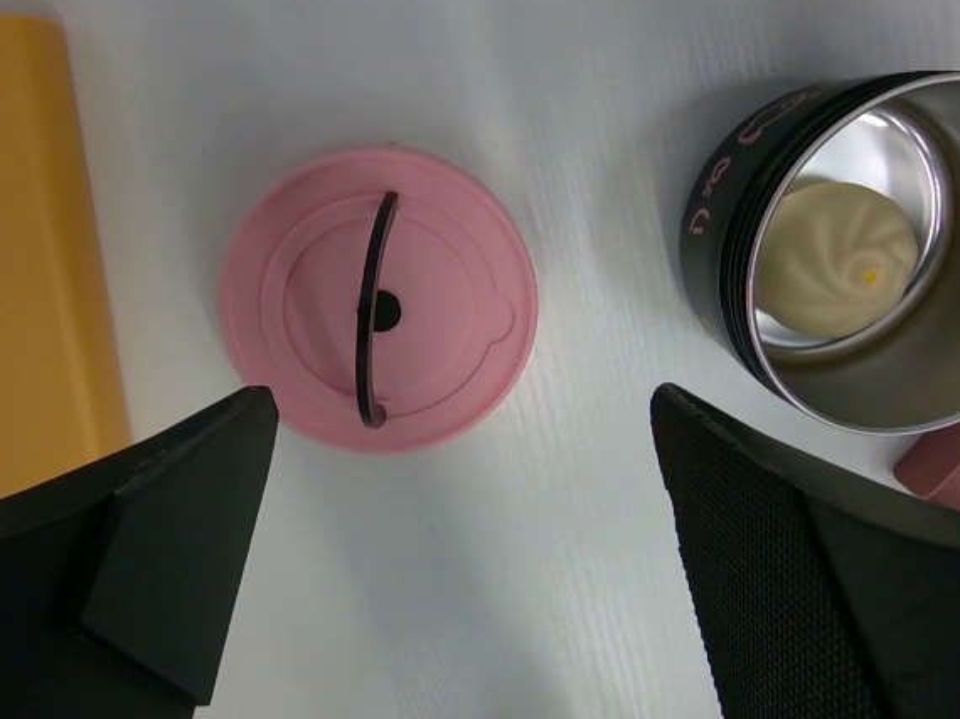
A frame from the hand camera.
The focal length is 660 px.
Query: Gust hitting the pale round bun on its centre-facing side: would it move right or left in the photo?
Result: right
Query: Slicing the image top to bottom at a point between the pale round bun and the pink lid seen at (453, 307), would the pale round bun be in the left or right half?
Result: right
